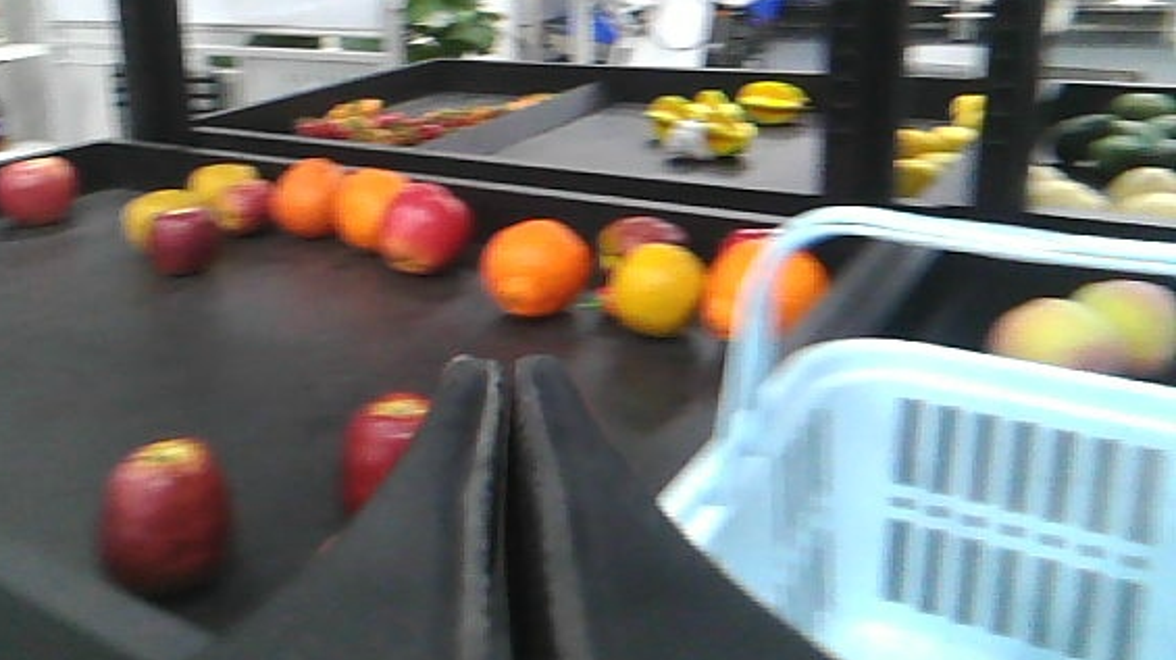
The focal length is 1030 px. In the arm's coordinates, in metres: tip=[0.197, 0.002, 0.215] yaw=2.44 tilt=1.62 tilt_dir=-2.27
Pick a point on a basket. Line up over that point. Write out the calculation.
Basket: pixel (970, 513)
Going straight down, the gripper lands: below the picture
Gap right in the picture ≈ 0.215 m
Gap up in the picture ≈ 0.306 m
Picture right, in the arm's axes = (cos(yaw), sin(yaw)) = (cos(2.44), sin(2.44)) = (-0.764, 0.645)
Picture up, in the arm's axes = (-sin(yaw), cos(yaw)) = (-0.645, -0.764)
Move = gap right · picture right + gap up · picture up = 0.215 · (-0.764, 0.645) + 0.306 · (-0.645, -0.764) = (-0.362, -0.095) m
Goal = tip + move = (0.197, 0.002) + (-0.362, -0.095) = (-0.165, -0.093) m
Length of the move = √((-0.362)² + (-0.095)²) = 0.374 m
Lined up before moving (within 0.02 m)? 0.374 ≥ 0.02, so no
